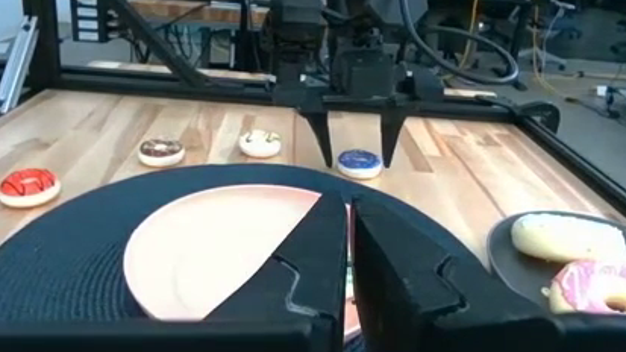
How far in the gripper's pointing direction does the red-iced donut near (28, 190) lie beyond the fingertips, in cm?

Approximately 29.0 centimeters.

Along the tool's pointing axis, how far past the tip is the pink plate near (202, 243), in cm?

Approximately 24.3 centimeters.

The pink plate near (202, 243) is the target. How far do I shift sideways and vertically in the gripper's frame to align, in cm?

9.8 centimeters left, 16.2 centimeters down.

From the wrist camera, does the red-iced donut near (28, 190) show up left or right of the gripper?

Left.

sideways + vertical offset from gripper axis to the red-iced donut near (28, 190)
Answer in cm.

26.0 centimeters left, 13.9 centimeters down.

